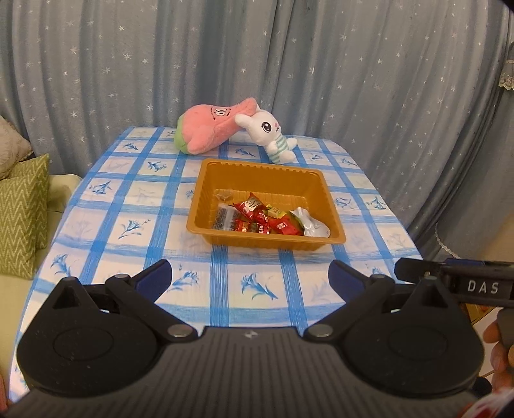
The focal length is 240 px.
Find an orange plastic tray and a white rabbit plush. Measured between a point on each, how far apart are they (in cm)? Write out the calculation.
Orange plastic tray: pixel (284, 187), depth ≈ 54.6 cm
White rabbit plush: pixel (265, 131), depth ≈ 59.0 cm
Difference across the image ≈ 15.3 cm
Depth difference = 59.0 - 54.6 = 4.4 cm
Straight-line distance = sqrt(difference across the image^2 + depth difference^2) = sqrt(15.3^2 + 4.4^2) = 15.9 cm
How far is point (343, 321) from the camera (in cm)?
6.3
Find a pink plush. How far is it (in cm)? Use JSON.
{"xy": [204, 126], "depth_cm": 58.7}
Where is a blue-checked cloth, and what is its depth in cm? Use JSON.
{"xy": [125, 216], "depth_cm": 43.9}
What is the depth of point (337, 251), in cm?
44.9
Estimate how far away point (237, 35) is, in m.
0.632
